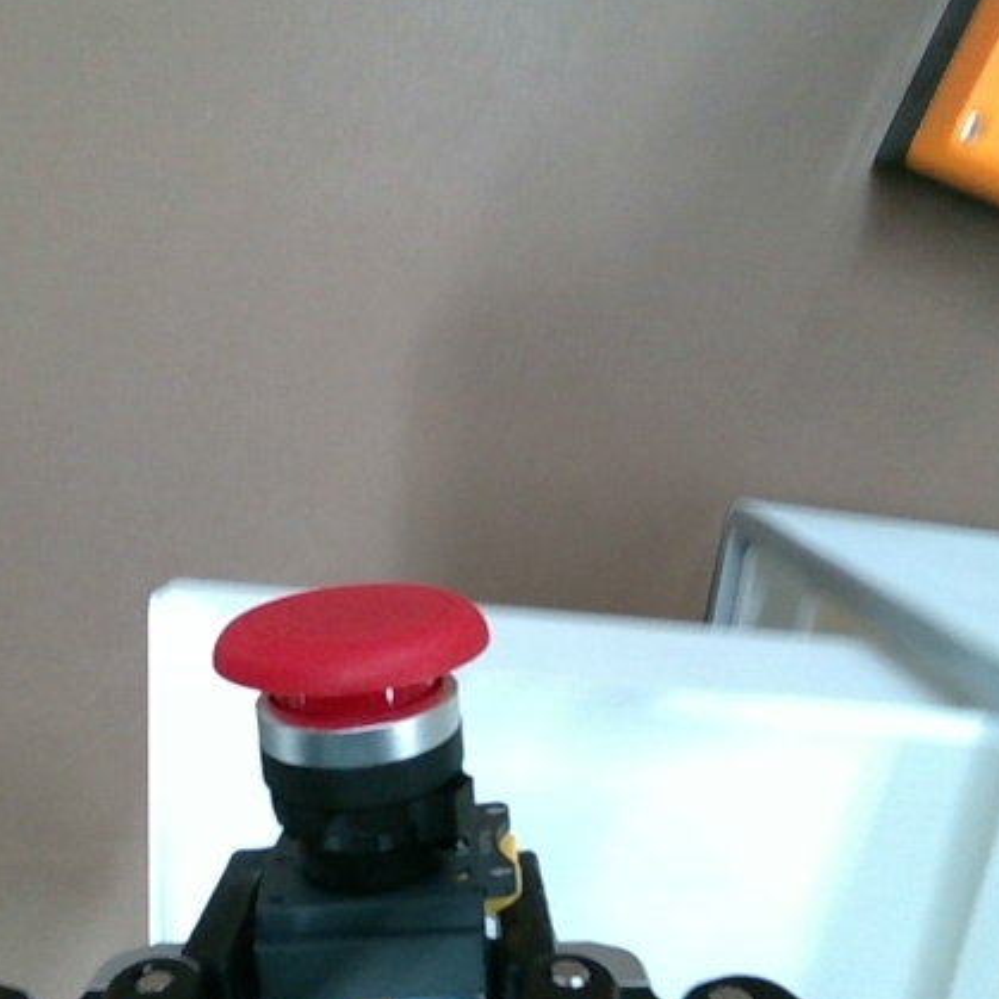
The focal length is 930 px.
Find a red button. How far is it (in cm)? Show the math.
Location: (346, 654)
Edge pixels: (221, 673), (488, 635)
Size in the image = sqrt((488 - 221)^2 + (673 - 635)^2) = 270 px
Real size: about 3.9 cm
Depth = focal length * real size / size in the image = 930 * 3.9 / 270 = 13.4 cm
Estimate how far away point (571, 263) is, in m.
0.368
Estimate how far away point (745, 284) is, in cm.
36.7
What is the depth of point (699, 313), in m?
0.371
